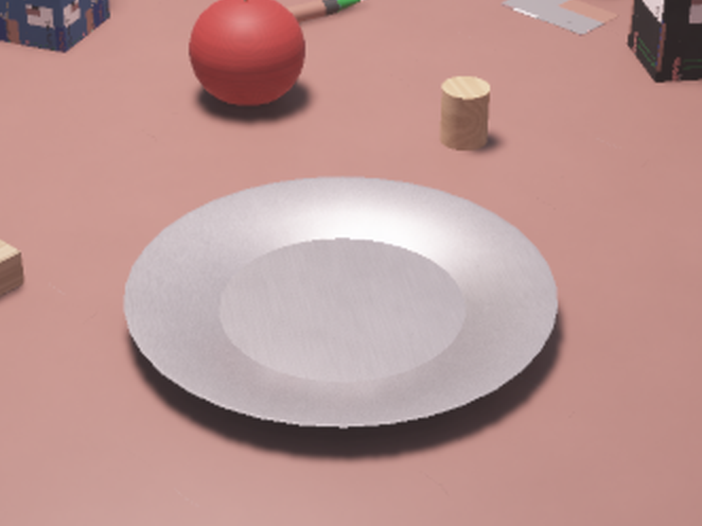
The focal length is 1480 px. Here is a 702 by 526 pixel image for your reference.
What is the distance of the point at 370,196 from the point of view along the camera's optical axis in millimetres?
946

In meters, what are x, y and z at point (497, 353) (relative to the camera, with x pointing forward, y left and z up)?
(0.812, -0.080, -0.049)

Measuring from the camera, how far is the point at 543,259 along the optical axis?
2.889ft

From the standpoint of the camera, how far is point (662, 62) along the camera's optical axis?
1104mm

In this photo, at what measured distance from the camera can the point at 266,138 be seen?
103.5 centimetres

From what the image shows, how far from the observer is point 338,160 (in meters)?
1.011

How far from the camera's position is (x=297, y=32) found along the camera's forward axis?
1.049 metres

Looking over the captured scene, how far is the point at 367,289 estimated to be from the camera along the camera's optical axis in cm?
87.7

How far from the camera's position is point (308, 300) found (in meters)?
0.868

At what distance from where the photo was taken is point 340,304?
86.4cm

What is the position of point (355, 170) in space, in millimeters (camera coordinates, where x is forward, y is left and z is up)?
(1000, -3, 63)
